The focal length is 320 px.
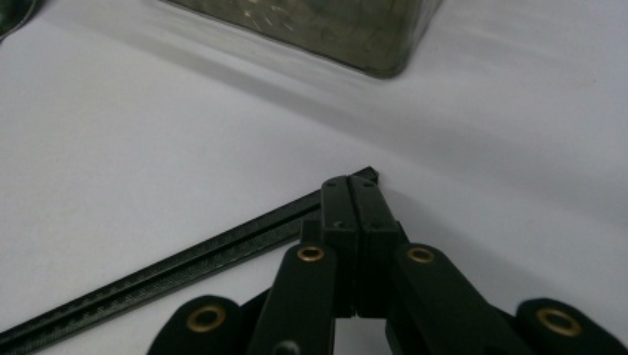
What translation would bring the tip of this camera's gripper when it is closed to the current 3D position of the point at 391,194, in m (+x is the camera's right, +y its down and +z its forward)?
(0.019, -0.001, 0.002)

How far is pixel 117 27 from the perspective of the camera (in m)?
0.17

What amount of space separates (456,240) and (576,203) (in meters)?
0.04

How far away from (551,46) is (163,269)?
0.18 m

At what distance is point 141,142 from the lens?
0.444 feet

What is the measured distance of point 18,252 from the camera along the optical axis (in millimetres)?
122

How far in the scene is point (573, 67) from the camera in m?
0.13

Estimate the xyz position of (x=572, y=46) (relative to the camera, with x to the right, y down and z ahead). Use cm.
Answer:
(10.7, -5.4, 13.2)

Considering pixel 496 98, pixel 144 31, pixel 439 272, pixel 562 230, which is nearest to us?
pixel 439 272

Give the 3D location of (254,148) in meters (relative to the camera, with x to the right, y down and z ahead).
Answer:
(-0.024, -0.011, 0.127)

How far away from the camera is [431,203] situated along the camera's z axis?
0.11m

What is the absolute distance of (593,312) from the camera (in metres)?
0.09

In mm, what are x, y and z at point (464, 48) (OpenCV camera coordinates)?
(64, -55, 137)

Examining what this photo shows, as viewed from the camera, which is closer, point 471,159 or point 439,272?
point 439,272

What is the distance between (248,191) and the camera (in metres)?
0.12

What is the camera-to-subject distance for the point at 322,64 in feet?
0.46

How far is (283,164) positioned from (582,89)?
11.8 centimetres

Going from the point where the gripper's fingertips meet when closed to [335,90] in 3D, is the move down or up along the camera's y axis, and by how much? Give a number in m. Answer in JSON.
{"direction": "up", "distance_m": 0.043}

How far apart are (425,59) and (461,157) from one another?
0.05m

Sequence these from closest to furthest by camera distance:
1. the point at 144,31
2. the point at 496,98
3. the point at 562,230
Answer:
1. the point at 562,230
2. the point at 496,98
3. the point at 144,31

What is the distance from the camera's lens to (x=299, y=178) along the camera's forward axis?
120mm

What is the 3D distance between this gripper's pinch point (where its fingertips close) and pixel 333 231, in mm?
43

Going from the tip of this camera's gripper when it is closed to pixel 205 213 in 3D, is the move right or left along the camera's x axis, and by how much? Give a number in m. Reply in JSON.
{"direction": "left", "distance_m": 0.049}

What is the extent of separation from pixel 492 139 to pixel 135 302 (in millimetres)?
138

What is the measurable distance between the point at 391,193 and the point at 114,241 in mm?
103

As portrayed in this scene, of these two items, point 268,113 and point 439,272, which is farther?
point 268,113

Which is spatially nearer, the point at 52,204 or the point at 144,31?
the point at 52,204
